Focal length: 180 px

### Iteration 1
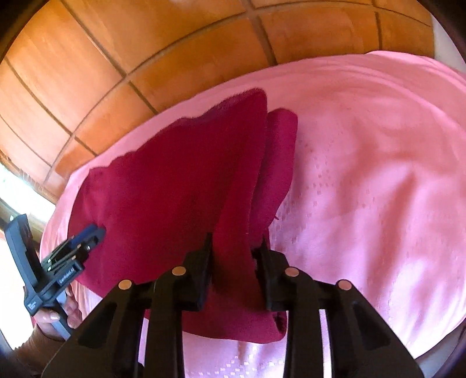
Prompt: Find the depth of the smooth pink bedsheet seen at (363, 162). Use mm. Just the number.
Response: 132


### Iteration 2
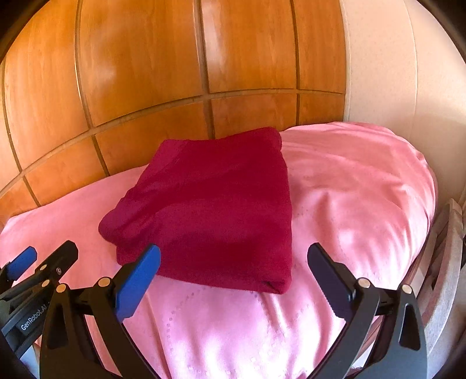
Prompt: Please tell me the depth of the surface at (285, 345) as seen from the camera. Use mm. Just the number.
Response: 101

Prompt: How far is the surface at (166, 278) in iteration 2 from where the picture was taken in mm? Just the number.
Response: 154

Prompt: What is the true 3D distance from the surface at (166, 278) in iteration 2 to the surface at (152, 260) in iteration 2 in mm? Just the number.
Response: 73

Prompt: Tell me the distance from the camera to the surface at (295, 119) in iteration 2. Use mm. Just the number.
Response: 644

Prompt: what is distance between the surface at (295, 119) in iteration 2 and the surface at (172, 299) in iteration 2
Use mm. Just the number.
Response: 706

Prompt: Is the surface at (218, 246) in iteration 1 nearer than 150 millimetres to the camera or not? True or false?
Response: True.

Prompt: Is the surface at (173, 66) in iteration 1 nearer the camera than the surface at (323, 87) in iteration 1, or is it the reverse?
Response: surface at (323, 87) in iteration 1

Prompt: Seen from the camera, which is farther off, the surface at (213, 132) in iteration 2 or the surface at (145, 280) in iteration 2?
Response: surface at (213, 132) in iteration 2

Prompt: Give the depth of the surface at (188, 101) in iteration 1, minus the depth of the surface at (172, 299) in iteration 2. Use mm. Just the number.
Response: 272

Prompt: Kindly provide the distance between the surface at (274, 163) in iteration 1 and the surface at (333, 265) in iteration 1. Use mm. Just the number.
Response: 85

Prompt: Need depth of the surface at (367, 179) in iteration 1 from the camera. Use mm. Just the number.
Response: 123

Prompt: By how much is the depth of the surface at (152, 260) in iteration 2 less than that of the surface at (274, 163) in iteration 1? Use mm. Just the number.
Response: 28

